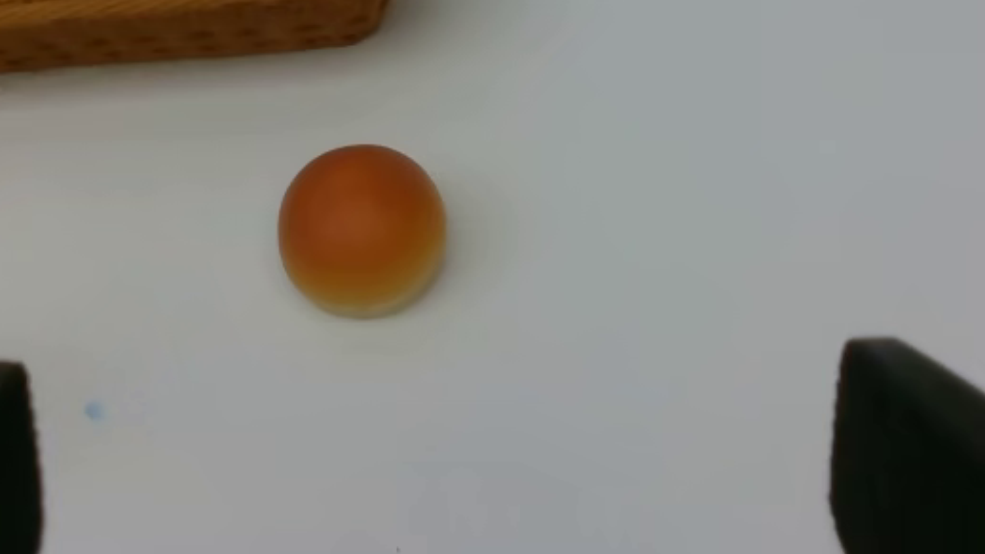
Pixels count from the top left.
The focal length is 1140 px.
Input: How far forward is the peach-like fruit located at (361, 230), measured from the fingertips along where the gripper points?
[A] 777 millimeters
[B] 458 millimeters
[C] 1318 millimeters
[D] 270 millimeters
Output: [D]
Input: In the left-right direction, how far is the peach-like fruit located at (361, 230) from the fingers, in millimetres?
Output: 15 millimeters to the left
